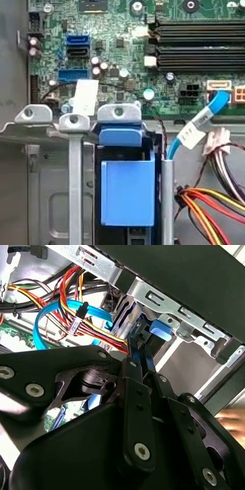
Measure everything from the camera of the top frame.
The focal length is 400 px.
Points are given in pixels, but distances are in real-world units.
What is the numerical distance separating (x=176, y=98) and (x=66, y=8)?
0.351 feet

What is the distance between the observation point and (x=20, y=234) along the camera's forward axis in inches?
11.38

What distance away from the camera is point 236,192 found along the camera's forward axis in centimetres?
27.7

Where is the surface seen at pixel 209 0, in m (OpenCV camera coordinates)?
(0.064, -0.089, 0.308)

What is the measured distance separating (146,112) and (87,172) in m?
0.14

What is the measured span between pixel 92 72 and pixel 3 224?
127 millimetres

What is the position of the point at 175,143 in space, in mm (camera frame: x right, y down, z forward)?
(33, 13, 251)

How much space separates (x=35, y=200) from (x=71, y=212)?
162 mm

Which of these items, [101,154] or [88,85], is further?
[88,85]

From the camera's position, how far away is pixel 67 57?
309 mm

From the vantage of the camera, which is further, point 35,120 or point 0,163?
point 0,163

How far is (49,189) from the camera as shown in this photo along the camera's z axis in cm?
31.6

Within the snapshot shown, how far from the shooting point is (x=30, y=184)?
316 mm

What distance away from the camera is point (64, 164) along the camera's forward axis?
317mm

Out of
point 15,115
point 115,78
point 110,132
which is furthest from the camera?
point 115,78

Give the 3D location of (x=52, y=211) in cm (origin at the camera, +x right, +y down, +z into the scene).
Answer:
(-5.6, 7.1, 31.5)

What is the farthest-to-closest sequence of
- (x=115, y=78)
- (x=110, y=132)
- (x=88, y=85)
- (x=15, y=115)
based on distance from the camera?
(x=115, y=78) → (x=15, y=115) → (x=88, y=85) → (x=110, y=132)

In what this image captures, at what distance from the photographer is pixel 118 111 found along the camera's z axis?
16.2 centimetres

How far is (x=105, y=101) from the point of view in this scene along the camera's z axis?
0.31 metres

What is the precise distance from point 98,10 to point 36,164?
0.13 metres

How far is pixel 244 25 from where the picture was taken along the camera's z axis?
30.0 centimetres

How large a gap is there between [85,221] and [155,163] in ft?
0.12

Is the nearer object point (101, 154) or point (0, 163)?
point (101, 154)
